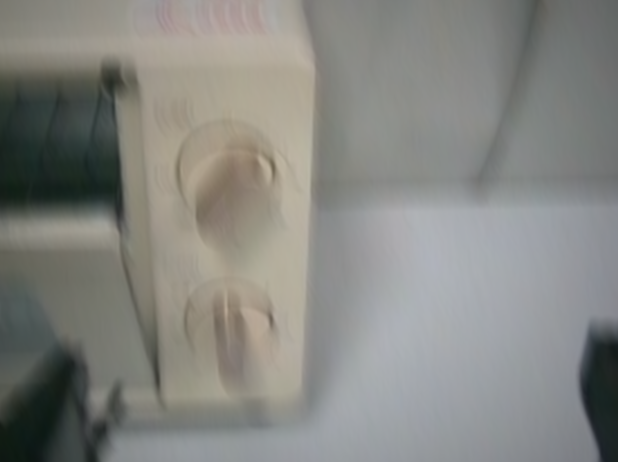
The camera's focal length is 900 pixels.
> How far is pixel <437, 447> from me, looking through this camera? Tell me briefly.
Roughly 44.1 cm.
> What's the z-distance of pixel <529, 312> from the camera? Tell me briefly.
Around 52.5 cm.
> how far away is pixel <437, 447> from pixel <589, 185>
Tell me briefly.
The distance is about 25.7 cm.
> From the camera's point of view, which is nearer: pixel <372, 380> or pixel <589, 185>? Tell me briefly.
Pixel <372, 380> is nearer.
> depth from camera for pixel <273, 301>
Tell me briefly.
Roughly 37.6 cm from the viewpoint.
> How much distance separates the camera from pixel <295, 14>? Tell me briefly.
It's about 33.7 cm away.
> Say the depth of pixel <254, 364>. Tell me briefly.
Estimated at 39.6 cm.
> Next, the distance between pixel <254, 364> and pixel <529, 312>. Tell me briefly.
Just about 19.7 cm.
